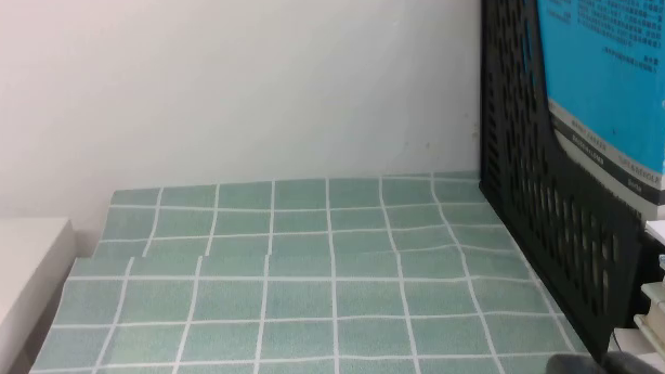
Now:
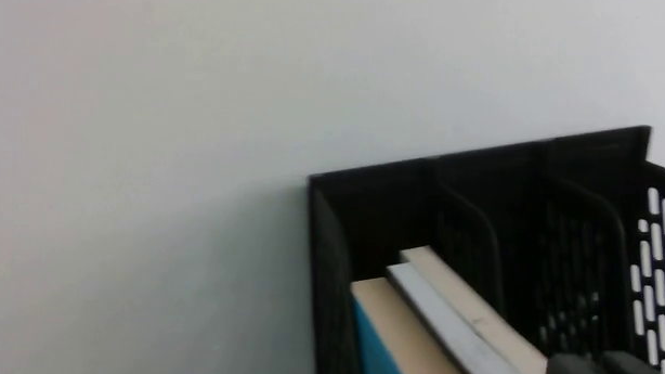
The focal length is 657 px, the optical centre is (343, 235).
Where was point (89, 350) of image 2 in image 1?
[288, 18]
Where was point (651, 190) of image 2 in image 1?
out of view
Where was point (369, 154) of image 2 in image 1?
out of view
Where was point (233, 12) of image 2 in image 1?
out of view
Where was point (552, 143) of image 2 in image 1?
out of view
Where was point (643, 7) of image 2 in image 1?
out of view
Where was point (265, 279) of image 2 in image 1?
out of view
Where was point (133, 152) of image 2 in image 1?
out of view
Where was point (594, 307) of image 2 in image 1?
out of view
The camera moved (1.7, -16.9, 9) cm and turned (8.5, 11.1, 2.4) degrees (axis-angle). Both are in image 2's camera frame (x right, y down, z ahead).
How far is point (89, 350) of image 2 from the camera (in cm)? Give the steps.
Match in image 1: (288, 18)
Lens distortion: small
With the camera's turn undone = (288, 18) rotated by (-8.5, -11.1, -2.4) degrees = (153, 121)
Parallax in y = 121 - 350 = -229 px
Pixels from centre = 121 - 235 = -114 px
Depth = (focal length · move down - pixels from centre · move ahead) / parallax = (657 · (-16.9) - (-114) · 9) / (-229) = (-11103.3 - (-1026)) / (-229) = -10077.3 / (-229) = 44.0 cm
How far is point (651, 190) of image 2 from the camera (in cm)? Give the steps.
Match in image 1: out of view, so can't triangulate
Estimated depth ≈ 43.9 cm
